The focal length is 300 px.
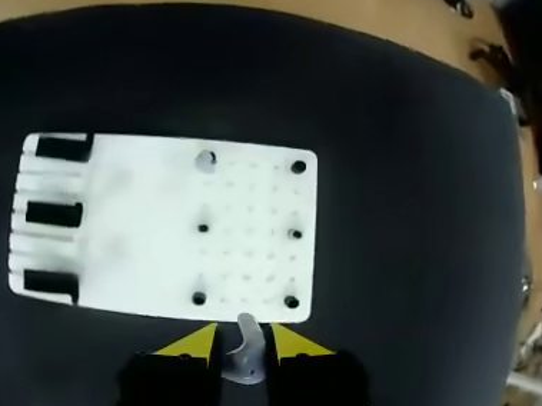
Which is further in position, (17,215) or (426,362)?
(426,362)

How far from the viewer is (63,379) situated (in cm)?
21.0

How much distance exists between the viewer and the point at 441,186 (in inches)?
12.56

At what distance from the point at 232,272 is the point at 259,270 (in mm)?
24

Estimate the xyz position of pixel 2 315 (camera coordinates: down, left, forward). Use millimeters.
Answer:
(113, 277, 204)

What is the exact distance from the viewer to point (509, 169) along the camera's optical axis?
1.172ft

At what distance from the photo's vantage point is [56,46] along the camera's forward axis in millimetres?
255

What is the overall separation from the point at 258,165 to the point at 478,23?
2.346m

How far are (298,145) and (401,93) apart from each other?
157mm

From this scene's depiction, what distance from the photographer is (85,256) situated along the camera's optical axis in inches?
9.08

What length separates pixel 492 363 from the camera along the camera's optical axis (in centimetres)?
30.9

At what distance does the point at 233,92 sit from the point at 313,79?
88 mm

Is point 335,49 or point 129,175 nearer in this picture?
point 129,175

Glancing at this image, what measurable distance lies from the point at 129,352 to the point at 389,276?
26.6 centimetres

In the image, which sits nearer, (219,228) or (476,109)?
(219,228)

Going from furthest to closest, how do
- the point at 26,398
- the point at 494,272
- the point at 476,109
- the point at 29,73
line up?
the point at 476,109 > the point at 494,272 > the point at 29,73 > the point at 26,398

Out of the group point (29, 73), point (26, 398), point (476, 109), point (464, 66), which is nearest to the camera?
point (26, 398)

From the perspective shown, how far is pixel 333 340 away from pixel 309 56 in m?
0.300

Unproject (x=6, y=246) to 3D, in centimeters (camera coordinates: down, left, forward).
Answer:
(4.0, 26.7, 21.7)

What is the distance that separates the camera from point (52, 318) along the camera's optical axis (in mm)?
219

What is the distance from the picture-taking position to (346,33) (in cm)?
32.5

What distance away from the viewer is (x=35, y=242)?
0.221 m

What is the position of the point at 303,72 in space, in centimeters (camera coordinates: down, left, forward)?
(-14.1, -3.6, 30.4)
